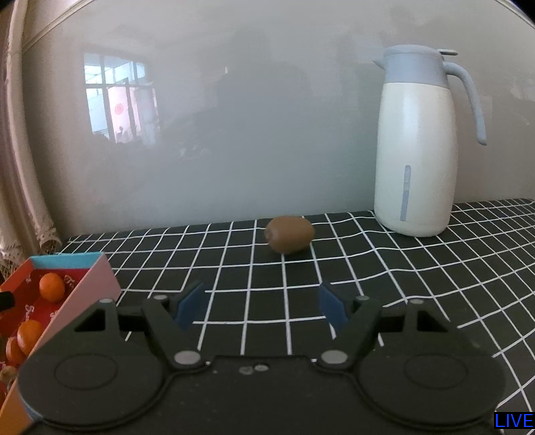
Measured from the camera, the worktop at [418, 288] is 22.1 centimetres away.
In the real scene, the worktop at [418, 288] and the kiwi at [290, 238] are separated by 16.0 centimetres, point to point.
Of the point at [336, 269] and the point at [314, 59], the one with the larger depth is the point at [314, 59].
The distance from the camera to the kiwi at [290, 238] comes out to 29.5 centimetres.
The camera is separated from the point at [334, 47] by 31.3 centimetres.
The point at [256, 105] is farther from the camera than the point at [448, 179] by 10.0 centimetres.
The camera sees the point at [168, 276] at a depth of 29.4 centimetres.
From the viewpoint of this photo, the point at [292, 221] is 30.2 centimetres away.
